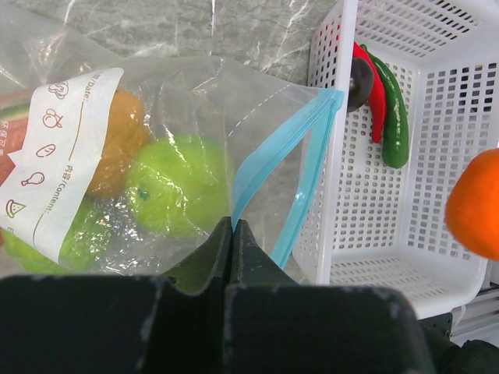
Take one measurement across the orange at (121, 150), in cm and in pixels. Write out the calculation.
Real span: about 8.5 cm
Edges: (108, 197), (136, 97)
Span in the image = sqrt((136 - 108)^2 + (197 - 97)^2) = 104 px
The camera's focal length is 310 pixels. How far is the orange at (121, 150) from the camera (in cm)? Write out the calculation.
Depth = focal length * real span / span in the image = 310 * 8.5 / 104 = 25.3 cm
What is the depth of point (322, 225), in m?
0.27
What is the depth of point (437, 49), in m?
0.39
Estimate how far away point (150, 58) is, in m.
0.28
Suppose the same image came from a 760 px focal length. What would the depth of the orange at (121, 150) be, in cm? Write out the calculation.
Depth = focal length * real span / span in the image = 760 * 8.5 / 104 = 62.1 cm
